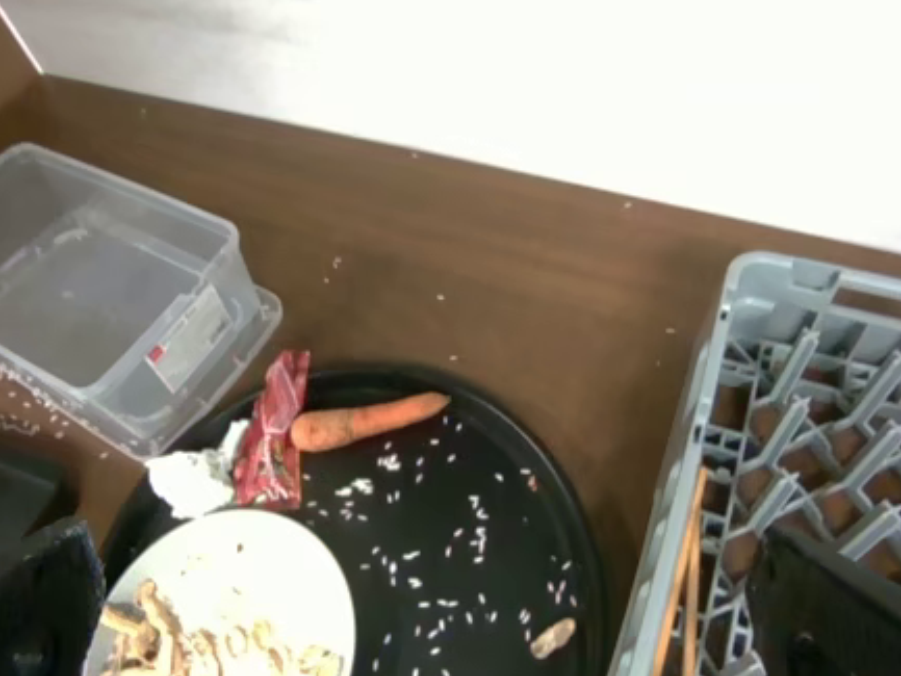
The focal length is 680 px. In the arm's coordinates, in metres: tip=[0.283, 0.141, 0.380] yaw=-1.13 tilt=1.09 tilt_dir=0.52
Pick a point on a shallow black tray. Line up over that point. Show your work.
Shallow black tray: pixel (537, 548)
Spot straight below the gripper: below the image
Offset right in the image: about 0.031 m
Offset up in the image: about 0.129 m
Image right, in the arm's axes = (cos(yaw), sin(yaw)) = (cos(-1.13), sin(-1.13)) = (0.427, -0.904)
Image up, in the arm's axes = (-sin(yaw), cos(yaw)) = (0.904, 0.427)
Move = offset right * image right + offset up * image up = 0.031 * (0.427, -0.904) + 0.129 * (0.904, 0.427) = (0.130, 0.027) m
Target = tip + move = (0.283, 0.141) + (0.130, 0.027) = (0.413, 0.168) m
Length of the move = sqrt(0.130^2 + 0.027^2) = 0.133 m
Lined up before the move (within 0.02 m)? 0.133 >= 0.02, so no
